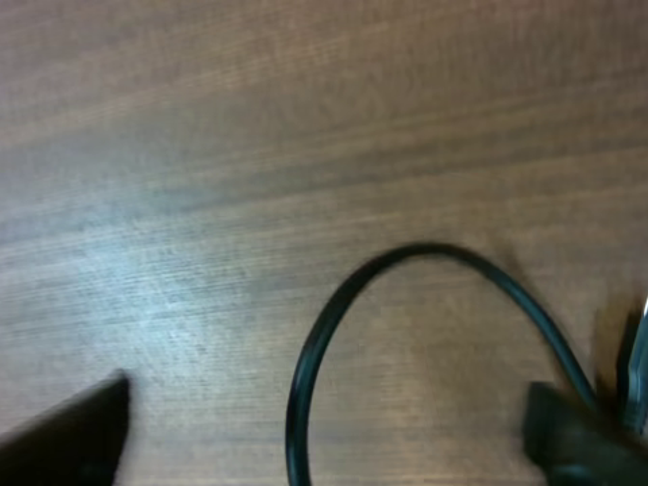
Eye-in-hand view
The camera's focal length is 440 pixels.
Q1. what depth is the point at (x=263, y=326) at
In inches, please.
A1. The distance from the camera to the point at (x=263, y=326) is 7.2in.

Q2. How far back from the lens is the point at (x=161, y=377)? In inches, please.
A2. The z-distance from the camera to the point at (x=161, y=377) is 7.6in.

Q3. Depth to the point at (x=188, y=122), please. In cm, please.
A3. The z-distance from the camera to the point at (x=188, y=122) is 20.4cm.

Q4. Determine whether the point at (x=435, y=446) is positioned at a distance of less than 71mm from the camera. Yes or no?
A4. No

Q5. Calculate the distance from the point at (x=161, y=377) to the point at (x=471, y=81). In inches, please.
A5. The point at (x=161, y=377) and the point at (x=471, y=81) are 7.1in apart.

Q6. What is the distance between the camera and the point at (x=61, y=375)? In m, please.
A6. The distance between the lens and the point at (x=61, y=375) is 0.206m.

